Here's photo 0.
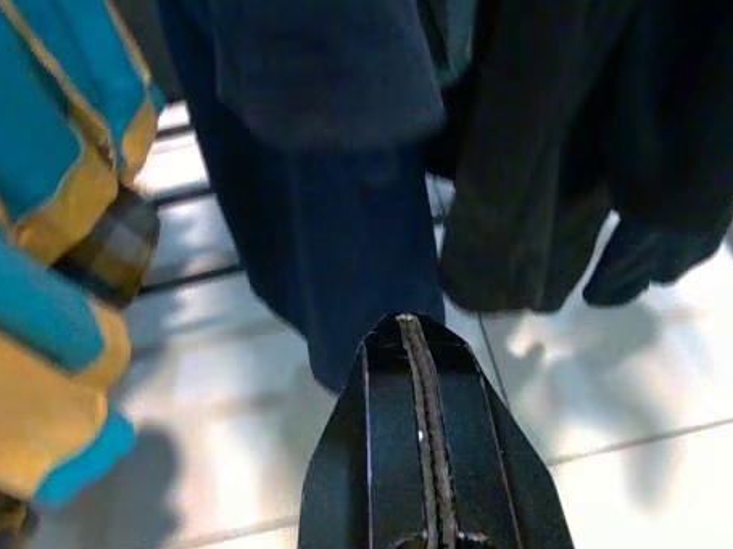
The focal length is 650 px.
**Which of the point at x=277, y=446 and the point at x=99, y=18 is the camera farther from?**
the point at x=277, y=446

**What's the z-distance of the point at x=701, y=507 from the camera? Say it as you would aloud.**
seven hundred two millimetres

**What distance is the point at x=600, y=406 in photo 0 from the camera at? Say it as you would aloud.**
seven hundred sixty-one millimetres

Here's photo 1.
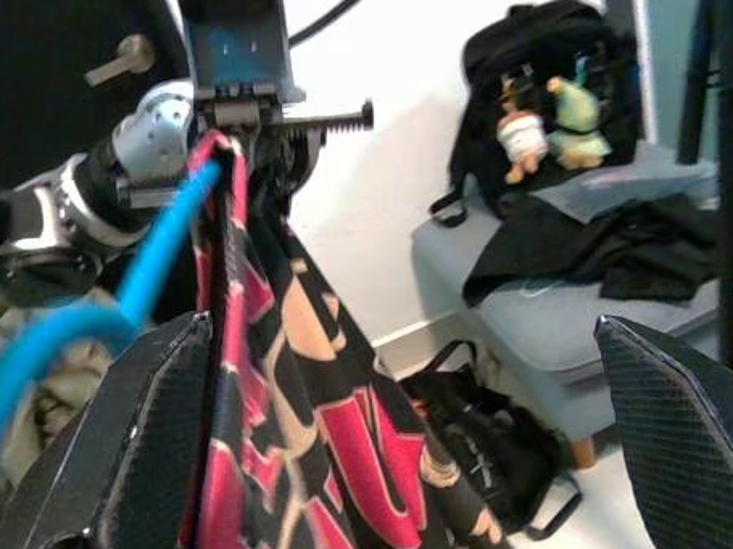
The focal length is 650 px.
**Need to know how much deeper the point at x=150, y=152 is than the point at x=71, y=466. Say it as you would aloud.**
three hundred five millimetres

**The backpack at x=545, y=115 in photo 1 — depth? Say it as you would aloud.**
one thousand one hundred twelve millimetres

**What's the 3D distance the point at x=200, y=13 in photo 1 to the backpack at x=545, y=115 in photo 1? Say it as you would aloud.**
nine hundred thirty-four millimetres

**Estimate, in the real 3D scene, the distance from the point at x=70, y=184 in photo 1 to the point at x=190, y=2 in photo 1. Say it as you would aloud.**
one hundred eighty-nine millimetres

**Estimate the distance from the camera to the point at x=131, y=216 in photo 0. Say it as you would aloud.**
seven hundred twenty millimetres

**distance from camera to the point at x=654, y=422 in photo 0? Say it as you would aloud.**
seven hundred forty-eight millimetres

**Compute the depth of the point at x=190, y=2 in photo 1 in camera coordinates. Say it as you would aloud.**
two hundred seventy millimetres

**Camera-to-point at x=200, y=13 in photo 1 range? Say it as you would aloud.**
two hundred seventy-four millimetres

